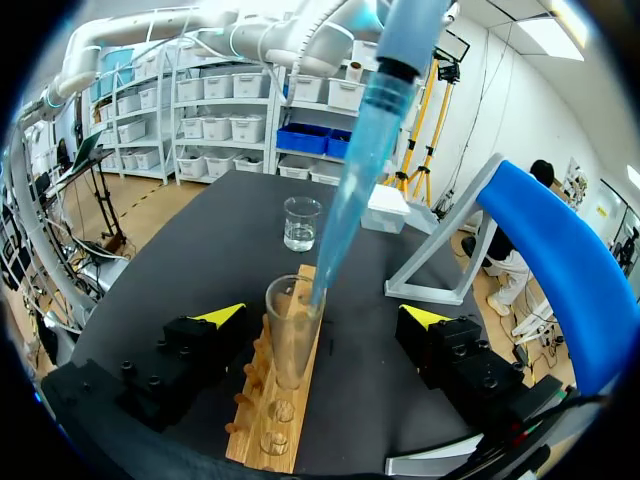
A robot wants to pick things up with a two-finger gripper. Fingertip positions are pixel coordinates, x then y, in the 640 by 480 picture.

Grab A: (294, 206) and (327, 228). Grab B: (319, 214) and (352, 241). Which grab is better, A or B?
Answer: A

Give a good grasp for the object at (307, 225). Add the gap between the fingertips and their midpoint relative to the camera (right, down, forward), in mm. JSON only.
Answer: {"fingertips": [[277, 217], [324, 222]], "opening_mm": 85, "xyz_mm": [-42, -24, 377]}

